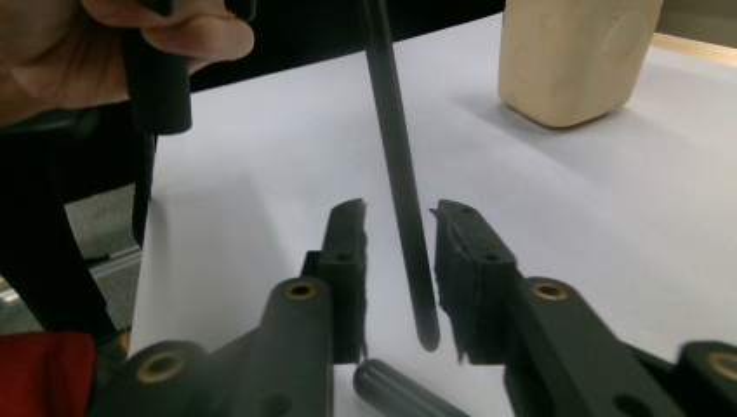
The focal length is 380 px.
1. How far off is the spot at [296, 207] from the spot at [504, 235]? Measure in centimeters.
13.7 cm
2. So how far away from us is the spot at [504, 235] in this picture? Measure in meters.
0.216 m
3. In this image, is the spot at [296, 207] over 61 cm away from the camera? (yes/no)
no
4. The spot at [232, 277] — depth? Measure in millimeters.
220 mm
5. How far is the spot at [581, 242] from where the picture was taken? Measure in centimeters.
20.4 cm
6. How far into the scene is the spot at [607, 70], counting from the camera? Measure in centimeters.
26.2 cm
